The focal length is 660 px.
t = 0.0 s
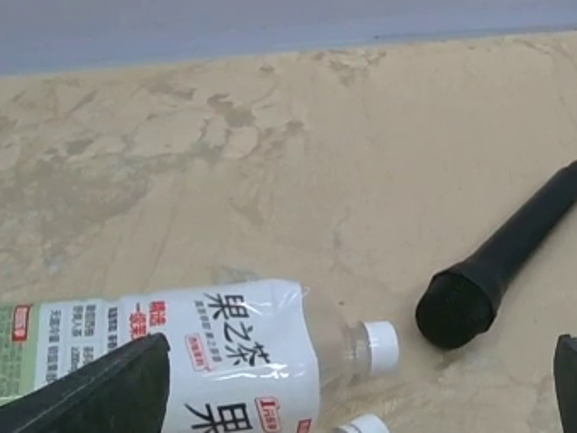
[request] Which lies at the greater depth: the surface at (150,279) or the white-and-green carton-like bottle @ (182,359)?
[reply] The surface at (150,279).
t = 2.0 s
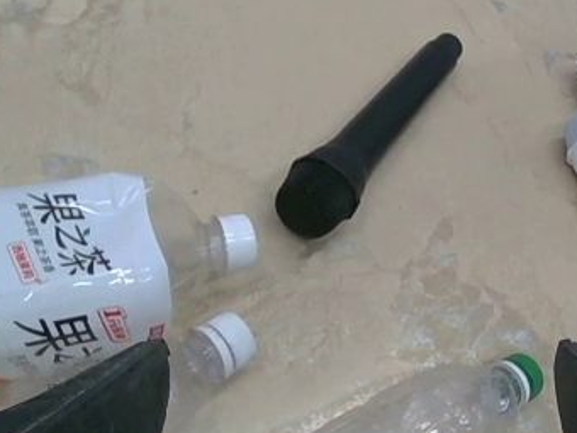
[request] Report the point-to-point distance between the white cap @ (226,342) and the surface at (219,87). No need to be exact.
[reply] 206 mm.
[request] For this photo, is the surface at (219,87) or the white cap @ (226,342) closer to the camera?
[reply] The white cap @ (226,342).
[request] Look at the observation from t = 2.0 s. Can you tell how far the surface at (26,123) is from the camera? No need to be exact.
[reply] 433 mm.
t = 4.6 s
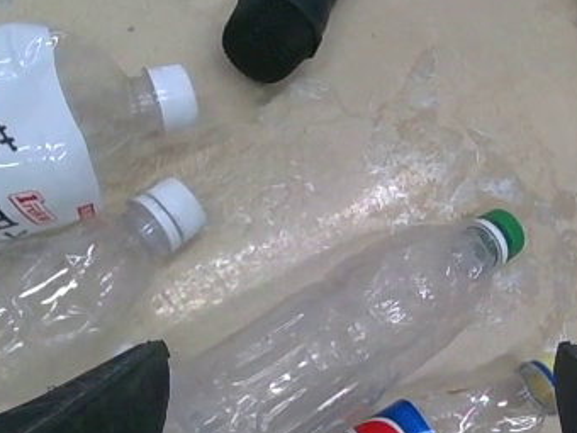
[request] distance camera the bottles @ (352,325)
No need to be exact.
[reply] 293 mm.
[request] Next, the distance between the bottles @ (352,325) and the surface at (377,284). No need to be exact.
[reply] 27 mm.
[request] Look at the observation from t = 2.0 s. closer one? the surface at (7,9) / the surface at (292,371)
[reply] The surface at (292,371).
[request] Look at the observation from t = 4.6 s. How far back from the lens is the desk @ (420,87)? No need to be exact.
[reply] 401 mm.
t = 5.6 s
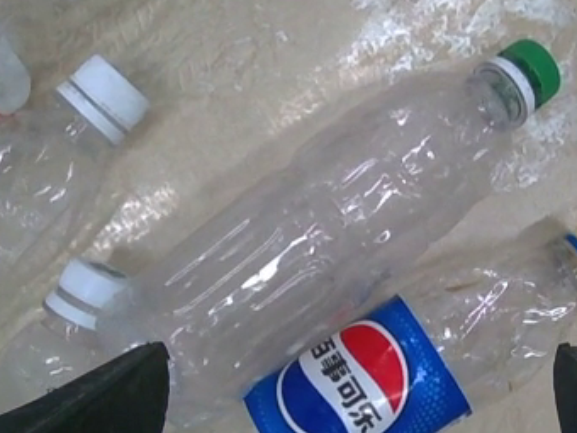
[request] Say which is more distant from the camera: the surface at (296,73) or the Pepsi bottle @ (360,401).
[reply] The surface at (296,73).
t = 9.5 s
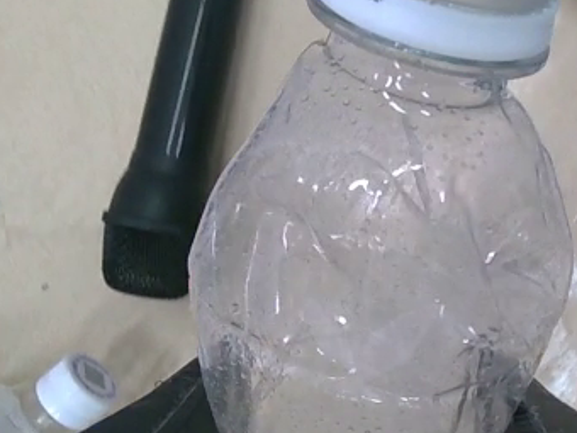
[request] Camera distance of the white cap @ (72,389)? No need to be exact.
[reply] 289 mm.
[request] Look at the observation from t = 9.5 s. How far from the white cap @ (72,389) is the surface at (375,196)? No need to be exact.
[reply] 243 mm.
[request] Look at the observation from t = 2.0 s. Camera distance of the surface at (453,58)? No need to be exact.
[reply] 520 mm.
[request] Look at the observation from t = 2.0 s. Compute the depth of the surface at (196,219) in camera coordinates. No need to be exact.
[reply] 361 mm.
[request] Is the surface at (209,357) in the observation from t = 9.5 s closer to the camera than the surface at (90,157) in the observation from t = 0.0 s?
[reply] Yep.
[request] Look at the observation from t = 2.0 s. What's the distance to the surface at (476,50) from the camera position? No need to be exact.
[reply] 569 mm.
